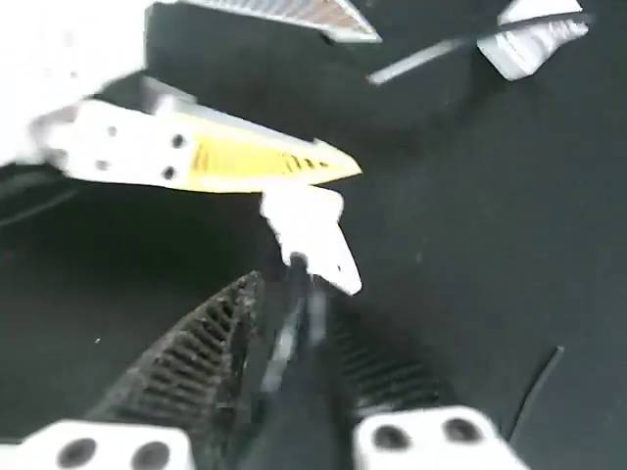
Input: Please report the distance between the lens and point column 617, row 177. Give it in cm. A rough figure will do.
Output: 28 centimetres
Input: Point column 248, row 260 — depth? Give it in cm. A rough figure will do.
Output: 24 centimetres
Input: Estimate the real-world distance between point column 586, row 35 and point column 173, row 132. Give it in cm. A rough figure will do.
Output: 26 centimetres
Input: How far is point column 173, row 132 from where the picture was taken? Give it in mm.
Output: 122 millimetres
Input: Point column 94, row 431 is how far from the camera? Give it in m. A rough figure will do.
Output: 0.07 metres
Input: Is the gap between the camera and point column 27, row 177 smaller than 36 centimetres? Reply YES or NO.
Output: YES
